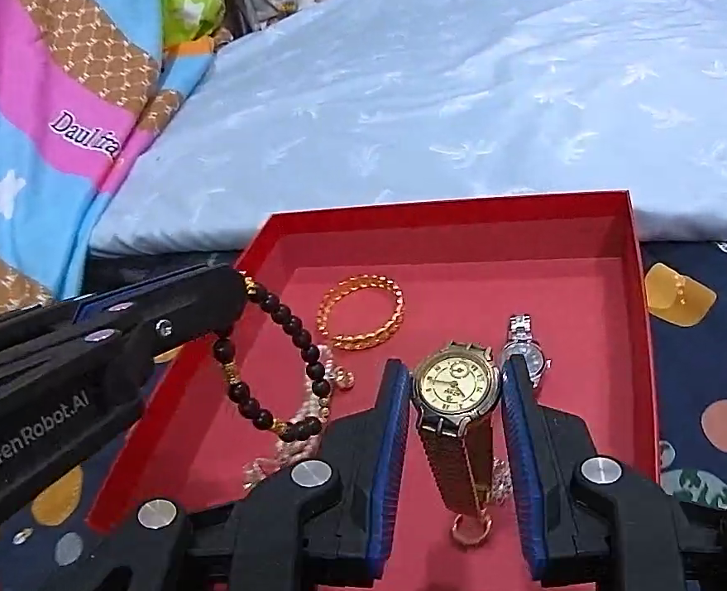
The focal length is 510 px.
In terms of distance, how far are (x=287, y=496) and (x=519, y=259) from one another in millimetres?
262

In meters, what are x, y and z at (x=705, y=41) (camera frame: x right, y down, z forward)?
(0.368, -0.278, 0.419)

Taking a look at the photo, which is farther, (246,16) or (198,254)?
(246,16)

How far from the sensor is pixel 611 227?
0.272 meters

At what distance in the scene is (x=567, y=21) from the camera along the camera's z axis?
0.540 meters

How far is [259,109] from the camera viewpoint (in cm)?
55.5

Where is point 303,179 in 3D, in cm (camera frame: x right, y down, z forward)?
(-5.1, -9.3, 41.0)

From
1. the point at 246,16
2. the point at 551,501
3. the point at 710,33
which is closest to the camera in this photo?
the point at 551,501

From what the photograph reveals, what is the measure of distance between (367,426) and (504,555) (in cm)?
13.5

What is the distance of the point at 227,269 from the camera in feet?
0.523

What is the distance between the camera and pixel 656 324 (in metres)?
0.242

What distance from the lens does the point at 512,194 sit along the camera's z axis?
314 mm

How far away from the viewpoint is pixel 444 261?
0.328 m

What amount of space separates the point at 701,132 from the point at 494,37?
327mm

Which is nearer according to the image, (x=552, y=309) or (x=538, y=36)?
(x=552, y=309)

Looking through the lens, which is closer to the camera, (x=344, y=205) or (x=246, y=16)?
(x=344, y=205)

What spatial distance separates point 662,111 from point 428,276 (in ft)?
0.768

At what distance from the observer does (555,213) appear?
280mm

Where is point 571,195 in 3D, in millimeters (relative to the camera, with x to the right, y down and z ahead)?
(117, -56, 269)

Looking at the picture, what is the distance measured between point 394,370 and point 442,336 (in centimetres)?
17.7

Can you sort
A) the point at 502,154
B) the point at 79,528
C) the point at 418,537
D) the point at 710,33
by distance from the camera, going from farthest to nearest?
the point at 710,33 > the point at 502,154 > the point at 79,528 > the point at 418,537

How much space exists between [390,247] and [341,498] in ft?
0.866

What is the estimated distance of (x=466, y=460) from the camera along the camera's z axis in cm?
12.9
